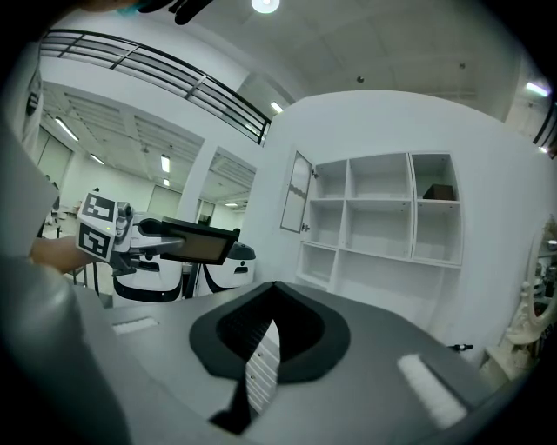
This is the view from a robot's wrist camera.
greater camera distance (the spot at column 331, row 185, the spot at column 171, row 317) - The spot at column 331, row 185.
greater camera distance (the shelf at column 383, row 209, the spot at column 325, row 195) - The spot at column 325, row 195.
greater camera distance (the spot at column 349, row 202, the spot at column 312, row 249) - The spot at column 312, row 249.
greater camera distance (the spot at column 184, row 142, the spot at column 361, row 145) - The spot at column 184, row 142.
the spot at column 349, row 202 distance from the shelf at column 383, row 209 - 24.1 centimetres.
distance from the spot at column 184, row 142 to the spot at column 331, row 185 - 265.5 centimetres.
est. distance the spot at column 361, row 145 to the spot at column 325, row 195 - 57.7 centimetres.
